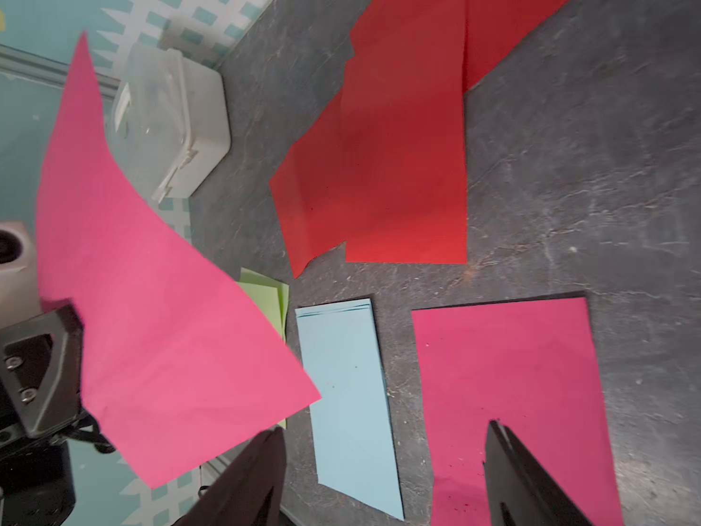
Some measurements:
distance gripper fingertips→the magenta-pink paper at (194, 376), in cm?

~12.2 cm

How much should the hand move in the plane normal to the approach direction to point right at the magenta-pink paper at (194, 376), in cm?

left by 9.8 cm, down by 3.2 cm

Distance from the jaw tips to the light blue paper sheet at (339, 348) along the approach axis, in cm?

~24.8 cm

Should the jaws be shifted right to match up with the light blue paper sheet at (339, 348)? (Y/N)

N

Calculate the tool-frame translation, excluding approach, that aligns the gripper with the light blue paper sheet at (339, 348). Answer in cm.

left by 4.9 cm, down by 16.0 cm

